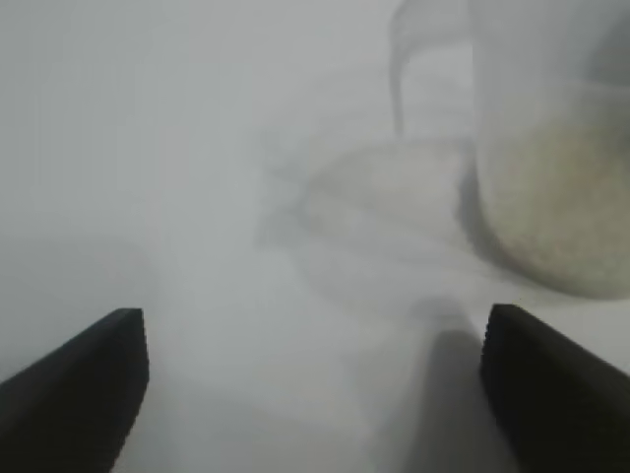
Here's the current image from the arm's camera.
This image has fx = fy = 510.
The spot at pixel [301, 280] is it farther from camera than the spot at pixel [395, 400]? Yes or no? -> yes
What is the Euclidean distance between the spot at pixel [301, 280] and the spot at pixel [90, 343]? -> roughly 8.9 centimeters
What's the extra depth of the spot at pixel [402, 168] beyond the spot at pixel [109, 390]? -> The spot at pixel [402, 168] is farther by 9.1 centimeters.
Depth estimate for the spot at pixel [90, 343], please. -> It's 10.0 centimeters away.
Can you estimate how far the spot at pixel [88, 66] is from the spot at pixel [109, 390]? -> My estimate is 24.8 centimeters.
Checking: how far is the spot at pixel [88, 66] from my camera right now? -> Around 29.9 centimeters.
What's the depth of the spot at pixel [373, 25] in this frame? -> That's 25.3 centimeters.
